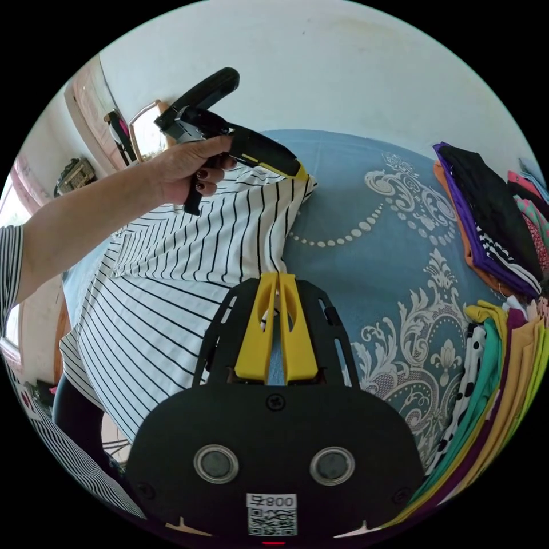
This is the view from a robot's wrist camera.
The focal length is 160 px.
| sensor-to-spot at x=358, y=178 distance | 15.1 inches |
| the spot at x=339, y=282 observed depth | 10.5 inches |
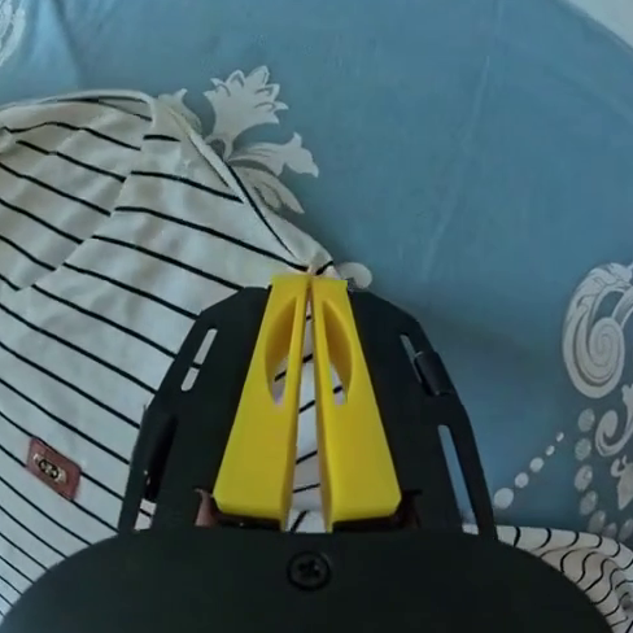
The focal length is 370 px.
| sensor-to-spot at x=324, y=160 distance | 11.7 inches |
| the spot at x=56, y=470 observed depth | 10.5 inches |
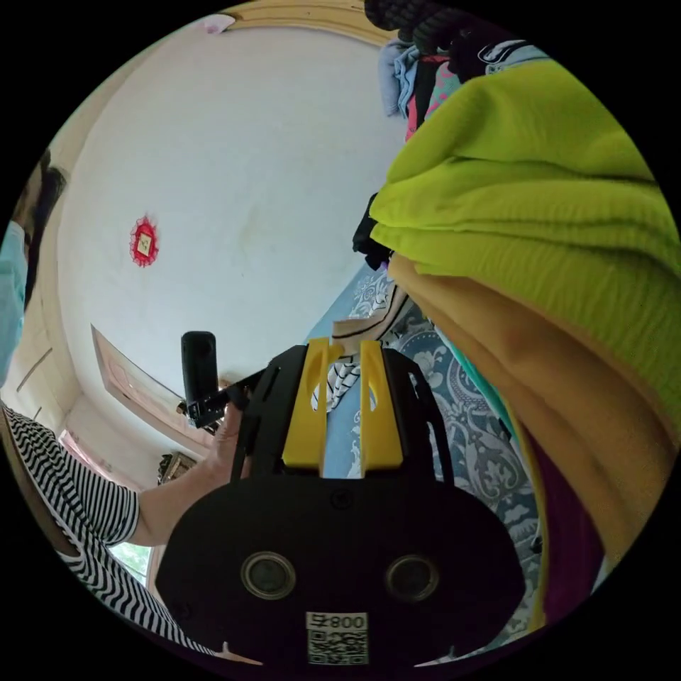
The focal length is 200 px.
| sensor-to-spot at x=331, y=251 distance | 41.4 inches |
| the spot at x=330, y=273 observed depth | 44.1 inches |
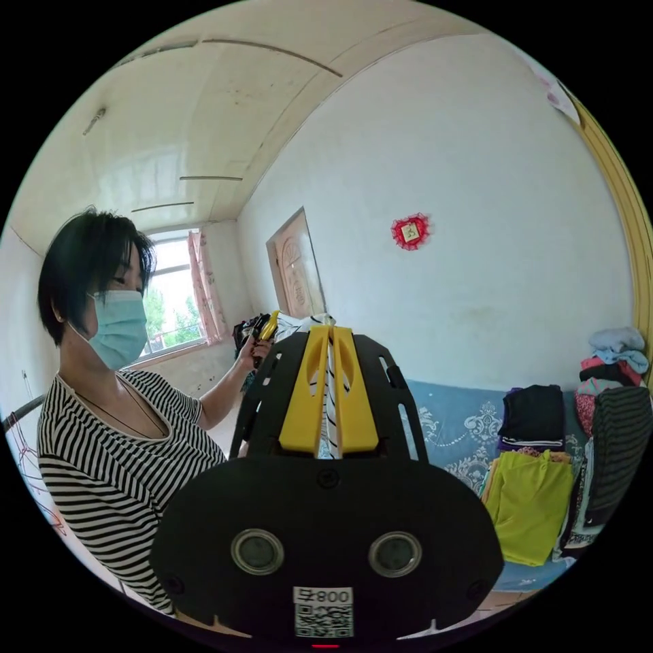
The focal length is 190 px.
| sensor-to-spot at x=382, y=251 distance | 70.6 inches |
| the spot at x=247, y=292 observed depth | 185.9 inches |
